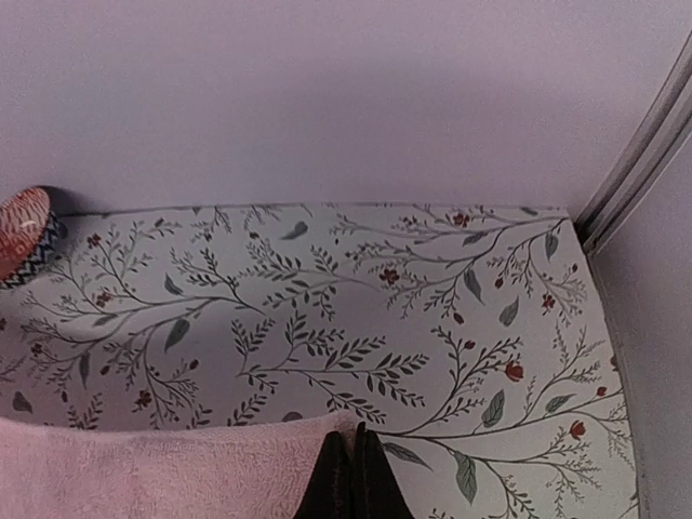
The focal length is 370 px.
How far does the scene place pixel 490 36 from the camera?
20.1 centimetres

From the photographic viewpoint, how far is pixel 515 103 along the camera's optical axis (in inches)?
9.63

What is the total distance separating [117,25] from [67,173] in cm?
18.0

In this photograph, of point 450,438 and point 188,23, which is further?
point 450,438

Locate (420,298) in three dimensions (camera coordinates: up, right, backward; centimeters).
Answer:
(-3.3, 5.8, -28.9)

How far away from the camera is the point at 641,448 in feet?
0.715

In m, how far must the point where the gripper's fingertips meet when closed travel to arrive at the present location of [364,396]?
0.162

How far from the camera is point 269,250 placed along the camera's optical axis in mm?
314

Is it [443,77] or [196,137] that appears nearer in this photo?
[443,77]

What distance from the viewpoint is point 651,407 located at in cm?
22.6

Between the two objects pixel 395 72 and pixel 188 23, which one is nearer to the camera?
pixel 188 23

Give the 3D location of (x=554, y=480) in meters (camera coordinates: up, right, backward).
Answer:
(-0.165, 0.152, -0.208)

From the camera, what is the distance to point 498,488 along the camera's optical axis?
0.687 ft

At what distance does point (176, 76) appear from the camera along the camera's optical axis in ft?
0.731

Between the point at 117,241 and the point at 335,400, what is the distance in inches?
10.25

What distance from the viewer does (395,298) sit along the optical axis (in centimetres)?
29.0

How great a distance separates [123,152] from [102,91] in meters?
0.066

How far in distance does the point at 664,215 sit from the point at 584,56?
165 millimetres

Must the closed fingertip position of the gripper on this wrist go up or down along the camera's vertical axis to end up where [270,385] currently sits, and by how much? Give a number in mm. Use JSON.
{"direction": "down", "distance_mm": 41}

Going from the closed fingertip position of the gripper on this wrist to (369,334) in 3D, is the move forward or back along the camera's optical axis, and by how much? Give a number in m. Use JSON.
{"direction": "forward", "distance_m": 0.180}

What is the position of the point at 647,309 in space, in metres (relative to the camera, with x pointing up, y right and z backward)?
(-0.050, 0.284, -0.268)

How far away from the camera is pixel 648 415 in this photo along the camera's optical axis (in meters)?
0.226

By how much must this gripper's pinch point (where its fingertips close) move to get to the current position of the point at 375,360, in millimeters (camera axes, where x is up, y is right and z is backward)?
(-24, 19, -170)

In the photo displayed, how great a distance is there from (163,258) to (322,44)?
0.746 ft

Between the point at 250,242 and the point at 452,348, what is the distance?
0.629 feet
